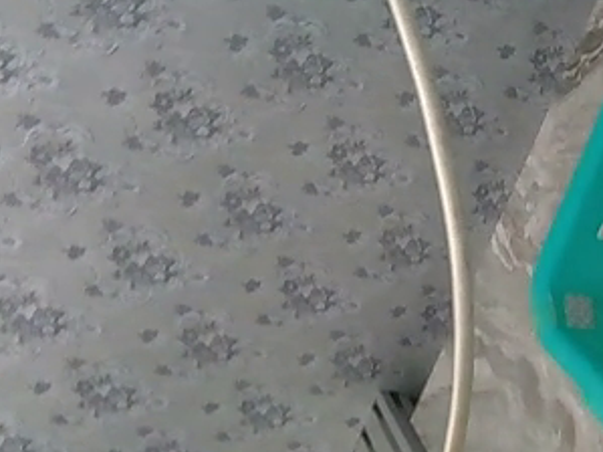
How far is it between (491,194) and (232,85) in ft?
0.744

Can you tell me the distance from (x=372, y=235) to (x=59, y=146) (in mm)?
235

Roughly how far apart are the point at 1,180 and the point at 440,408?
345 millimetres

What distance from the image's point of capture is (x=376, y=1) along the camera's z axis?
0.553 meters

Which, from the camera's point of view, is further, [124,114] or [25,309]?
[25,309]

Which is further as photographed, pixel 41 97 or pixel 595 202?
pixel 41 97

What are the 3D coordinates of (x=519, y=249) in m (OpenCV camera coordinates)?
(0.153, 0.016, 0.537)

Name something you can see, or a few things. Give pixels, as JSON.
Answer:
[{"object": "pale cable", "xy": [436, 144]}]

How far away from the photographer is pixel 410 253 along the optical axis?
2.111 ft

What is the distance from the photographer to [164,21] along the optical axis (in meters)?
0.532

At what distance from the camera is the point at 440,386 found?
597 millimetres

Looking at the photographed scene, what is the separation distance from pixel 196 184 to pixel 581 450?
319mm

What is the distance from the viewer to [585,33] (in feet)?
1.693

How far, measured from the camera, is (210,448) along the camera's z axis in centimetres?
67.8

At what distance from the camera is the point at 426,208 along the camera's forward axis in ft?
2.066

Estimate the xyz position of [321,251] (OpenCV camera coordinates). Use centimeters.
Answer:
(1.7, 2.0, 62.4)

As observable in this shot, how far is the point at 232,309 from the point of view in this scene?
0.627 metres

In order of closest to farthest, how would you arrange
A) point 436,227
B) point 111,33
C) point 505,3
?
point 111,33
point 505,3
point 436,227
